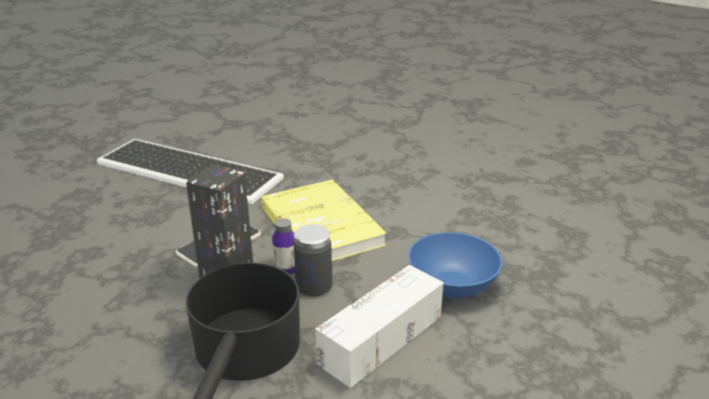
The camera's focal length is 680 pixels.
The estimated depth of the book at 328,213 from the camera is 1.4 meters.
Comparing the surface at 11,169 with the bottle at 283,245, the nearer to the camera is the bottle at 283,245.
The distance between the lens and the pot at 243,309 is 1.1 meters.
